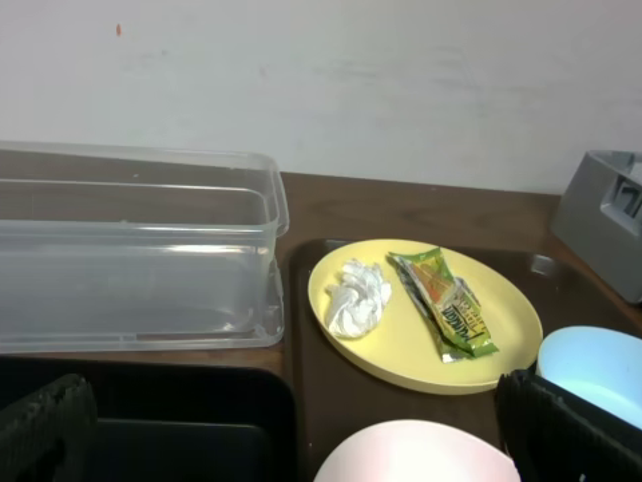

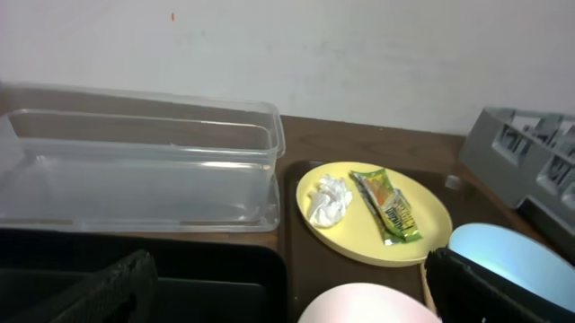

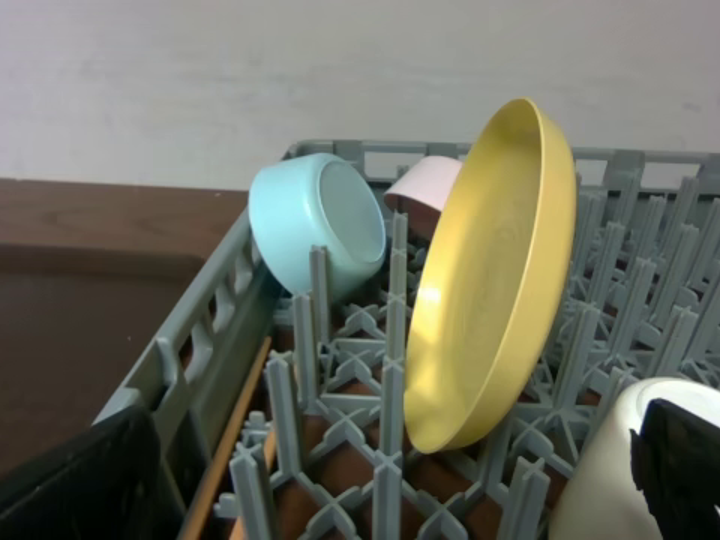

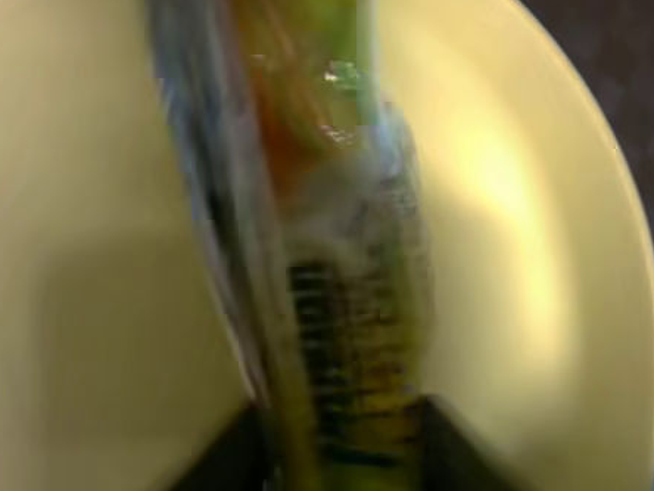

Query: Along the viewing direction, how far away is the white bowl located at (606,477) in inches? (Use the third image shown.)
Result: 7.1
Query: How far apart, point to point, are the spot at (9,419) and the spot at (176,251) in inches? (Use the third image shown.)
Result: 8.5
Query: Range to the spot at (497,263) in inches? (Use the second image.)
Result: 11.9
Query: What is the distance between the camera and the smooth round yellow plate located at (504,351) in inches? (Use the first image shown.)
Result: 13.3
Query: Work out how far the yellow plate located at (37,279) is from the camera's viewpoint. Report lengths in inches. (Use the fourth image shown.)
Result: 3.9
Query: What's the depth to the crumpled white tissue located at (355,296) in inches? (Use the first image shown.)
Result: 13.5
